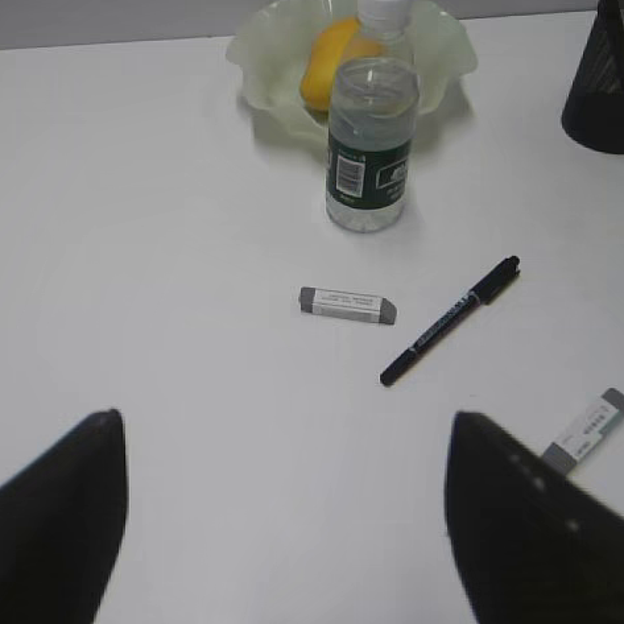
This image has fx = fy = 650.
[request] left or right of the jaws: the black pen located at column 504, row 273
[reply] right
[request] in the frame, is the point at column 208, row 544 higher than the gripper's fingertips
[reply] no
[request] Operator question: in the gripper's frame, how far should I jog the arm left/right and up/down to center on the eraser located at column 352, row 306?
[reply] right: 2.0 inches; down: 3.7 inches
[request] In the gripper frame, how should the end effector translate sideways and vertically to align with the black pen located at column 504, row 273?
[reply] right: 6.1 inches; down: 3.0 inches
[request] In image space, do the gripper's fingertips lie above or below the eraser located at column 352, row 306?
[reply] below
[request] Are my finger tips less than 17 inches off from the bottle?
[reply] yes
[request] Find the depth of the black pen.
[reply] 17.5 inches
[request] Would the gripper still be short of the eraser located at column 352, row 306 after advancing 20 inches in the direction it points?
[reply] no
